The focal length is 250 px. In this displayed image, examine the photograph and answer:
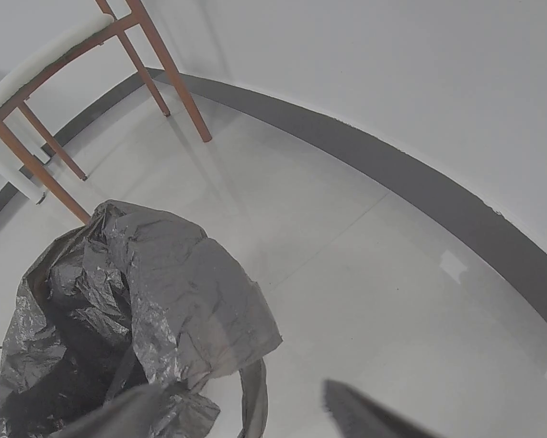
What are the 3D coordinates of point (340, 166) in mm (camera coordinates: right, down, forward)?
(134, -105, 497)

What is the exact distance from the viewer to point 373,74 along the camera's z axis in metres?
0.325

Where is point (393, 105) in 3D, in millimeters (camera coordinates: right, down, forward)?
(170, -162, 331)

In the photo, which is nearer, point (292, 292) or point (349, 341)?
point (349, 341)

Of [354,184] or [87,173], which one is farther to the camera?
[87,173]

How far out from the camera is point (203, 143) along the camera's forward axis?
26.80 inches

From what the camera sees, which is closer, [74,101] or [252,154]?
[252,154]

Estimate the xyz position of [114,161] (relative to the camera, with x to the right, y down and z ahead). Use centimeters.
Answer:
(-56.1, -22.4, 78.7)

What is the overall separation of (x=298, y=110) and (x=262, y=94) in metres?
0.119

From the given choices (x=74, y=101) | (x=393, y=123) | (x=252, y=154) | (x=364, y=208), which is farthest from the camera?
(x=74, y=101)

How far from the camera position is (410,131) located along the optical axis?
33.3 cm

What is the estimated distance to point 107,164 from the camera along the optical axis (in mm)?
794

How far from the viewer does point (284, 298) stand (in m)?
0.354

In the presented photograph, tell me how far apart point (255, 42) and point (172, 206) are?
40.1 centimetres

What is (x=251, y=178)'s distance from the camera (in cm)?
53.6

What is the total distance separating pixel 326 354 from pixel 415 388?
0.399 ft

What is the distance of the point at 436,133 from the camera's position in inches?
11.78

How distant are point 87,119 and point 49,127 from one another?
234mm

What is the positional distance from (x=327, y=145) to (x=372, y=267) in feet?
0.900

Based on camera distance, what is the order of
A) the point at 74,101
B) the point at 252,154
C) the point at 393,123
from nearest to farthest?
the point at 393,123 → the point at 252,154 → the point at 74,101

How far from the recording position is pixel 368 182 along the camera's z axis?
458 mm

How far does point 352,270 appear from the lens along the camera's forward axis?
359 millimetres

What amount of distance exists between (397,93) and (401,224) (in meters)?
0.196
